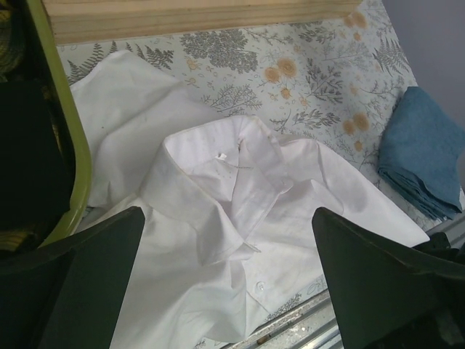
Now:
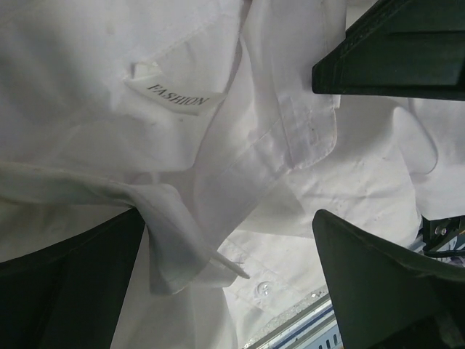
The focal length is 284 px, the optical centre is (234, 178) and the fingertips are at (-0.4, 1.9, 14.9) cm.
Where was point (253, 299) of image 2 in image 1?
[254, 294]
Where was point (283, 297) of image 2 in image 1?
[272, 295]
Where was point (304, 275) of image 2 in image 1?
[284, 278]
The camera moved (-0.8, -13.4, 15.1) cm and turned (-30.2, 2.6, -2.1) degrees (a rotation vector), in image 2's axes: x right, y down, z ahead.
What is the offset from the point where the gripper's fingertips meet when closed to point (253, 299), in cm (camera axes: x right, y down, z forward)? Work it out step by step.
Match in image 1: (254, 294)
Lens distortion: small
Without the rotation = (254, 294) rotated by (30.2, -2.6, 2.1) degrees = (239, 138)
Shift in y = 138 − 299 = -161 px
Pixels from centre = 138 − 178 = -40 px
Depth = (focal length × move down − pixels from centre × move ahead) / shift = (284 × (-13.4) − (-40) × 15.1) / (-161) = (-3805.6 − (-604)) / (-161) = -3201.6 / (-161) = 19.9 cm
Right of the camera = (x − centre x) × depth / focal length = (253 − 234) × 19.9 / 284 = 1.3 cm
Down from the camera = (y − centre y) × depth / focal length = (299 − 178) × 19.9 / 284 = 8.5 cm
From the fingertips = (right, down, depth) − fingertips = (1.3, 8.5, 19.9) − (-0.4, 1.9, 14.9) = (1.7, 6.6, 5.0) cm
Between the fingers? no
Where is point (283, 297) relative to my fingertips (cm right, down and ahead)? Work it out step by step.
Match in image 1: (272, 295)
Lens distortion: small
Without the rotation = (272, 295) rotated by (30.2, -2.6, 2.1) degrees = (255, 140)
Shift in y = 140 − 297 = -157 px
Pixels from centre = 140 − 178 = -38 px
Depth = (focal length × move down − pixels from centre × move ahead) / shift = (284 × (-13.4) − (-38) × 15.1) / (-157) = (-3805.6 − (-573.8)) / (-157) = -3231.8 / (-157) = 20.6 cm
Right of the camera = (x − centre x) × depth / focal length = (283 − 234) × 20.6 / 284 = 3.6 cm
Down from the camera = (y − centre y) × depth / focal length = (297 − 178) × 20.6 / 284 = 8.6 cm
From the fingertips = (right, down, depth) − fingertips = (3.6, 8.6, 20.6) − (-0.4, 1.9, 14.9) = (4.0, 6.7, 5.7) cm
Between the fingers? no
